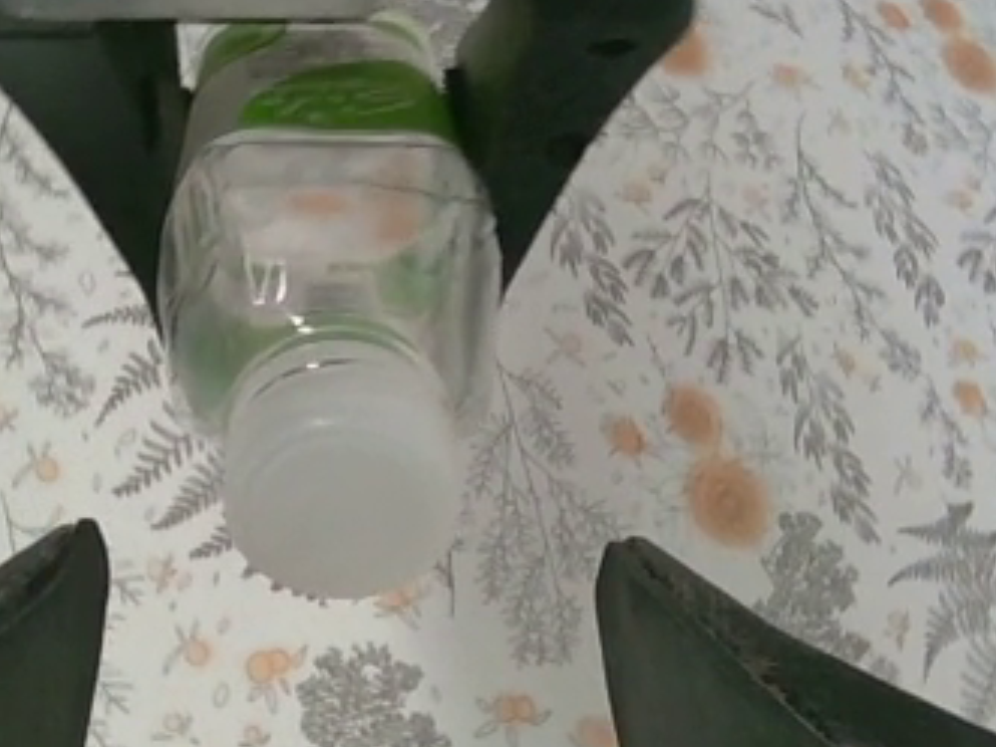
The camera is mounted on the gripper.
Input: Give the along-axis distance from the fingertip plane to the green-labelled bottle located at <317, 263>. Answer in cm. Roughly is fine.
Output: 5
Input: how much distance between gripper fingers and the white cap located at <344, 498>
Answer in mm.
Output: 9
